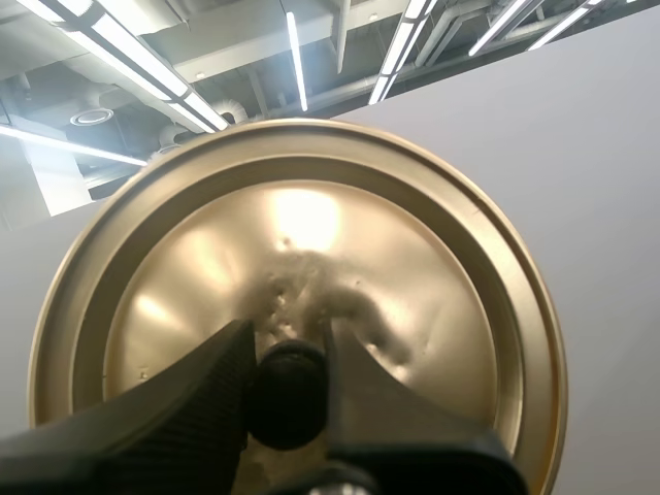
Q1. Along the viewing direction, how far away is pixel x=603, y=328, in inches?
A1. 21.3 inches

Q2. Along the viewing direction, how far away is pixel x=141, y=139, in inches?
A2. 156.2 inches

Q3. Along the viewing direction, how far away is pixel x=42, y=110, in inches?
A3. 127.5 inches

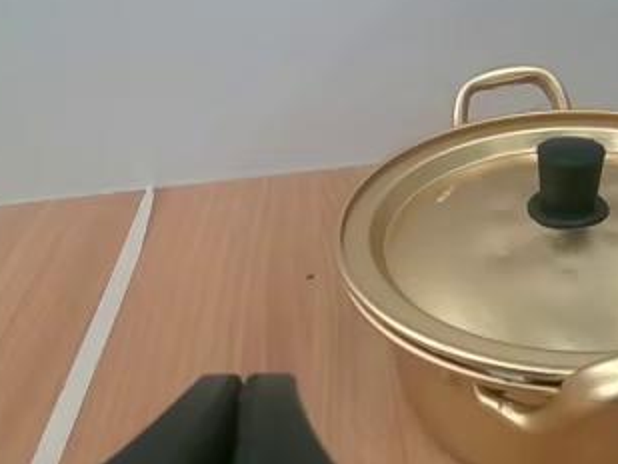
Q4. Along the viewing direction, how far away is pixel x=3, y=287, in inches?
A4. 17.3 inches

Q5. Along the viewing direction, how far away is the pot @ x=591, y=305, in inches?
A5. 9.4 inches

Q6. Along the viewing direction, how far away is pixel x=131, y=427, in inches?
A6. 12.9 inches

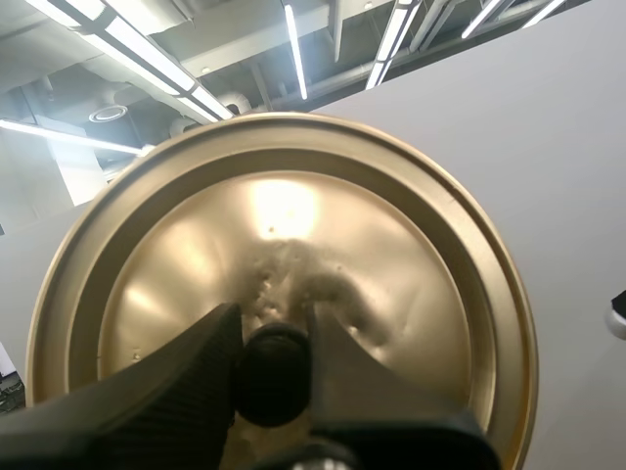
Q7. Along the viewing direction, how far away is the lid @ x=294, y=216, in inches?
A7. 5.8 inches

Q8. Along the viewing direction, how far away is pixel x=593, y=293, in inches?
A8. 20.5 inches

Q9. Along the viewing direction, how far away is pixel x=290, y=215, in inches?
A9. 5.8 inches

